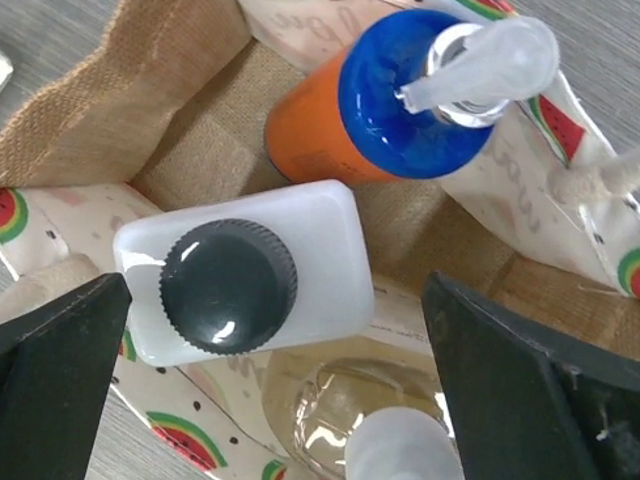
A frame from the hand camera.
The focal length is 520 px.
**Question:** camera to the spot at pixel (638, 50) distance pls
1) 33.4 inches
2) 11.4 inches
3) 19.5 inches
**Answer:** 2

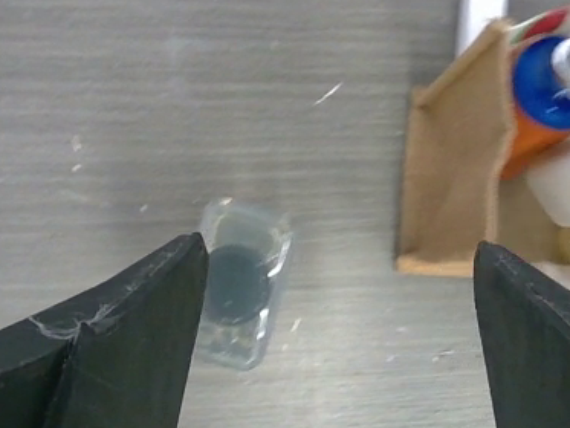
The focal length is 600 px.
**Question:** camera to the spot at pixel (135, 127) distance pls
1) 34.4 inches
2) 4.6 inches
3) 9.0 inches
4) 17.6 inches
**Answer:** 4

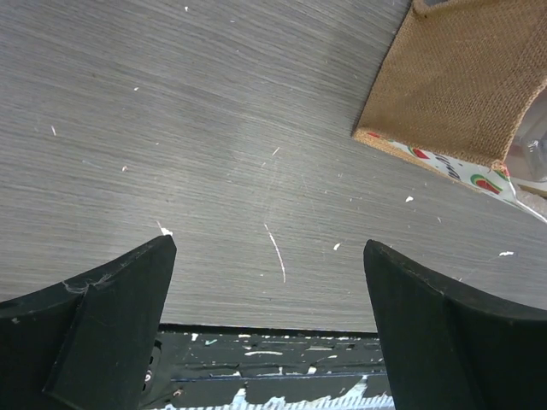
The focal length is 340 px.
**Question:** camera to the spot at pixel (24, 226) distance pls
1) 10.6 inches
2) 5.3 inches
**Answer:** 1

